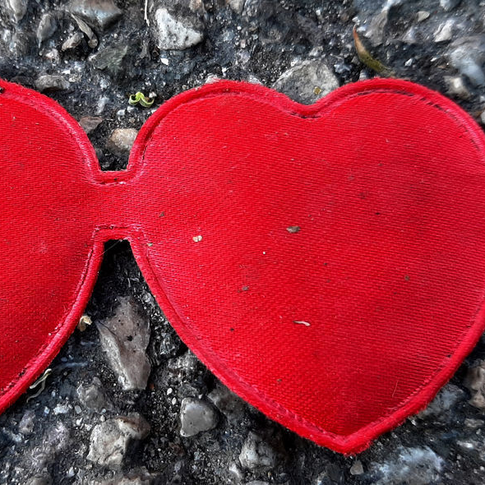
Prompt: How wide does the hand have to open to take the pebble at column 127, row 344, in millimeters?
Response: 5 millimeters

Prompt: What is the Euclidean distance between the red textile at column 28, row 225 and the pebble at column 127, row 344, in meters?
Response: 0.017 meters

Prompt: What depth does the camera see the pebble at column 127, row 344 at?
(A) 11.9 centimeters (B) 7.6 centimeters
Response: B

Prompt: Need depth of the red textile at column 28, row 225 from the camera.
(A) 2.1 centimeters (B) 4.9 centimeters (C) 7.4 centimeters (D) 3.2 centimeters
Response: C

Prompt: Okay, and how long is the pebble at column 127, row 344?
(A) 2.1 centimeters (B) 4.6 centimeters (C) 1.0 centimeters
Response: C

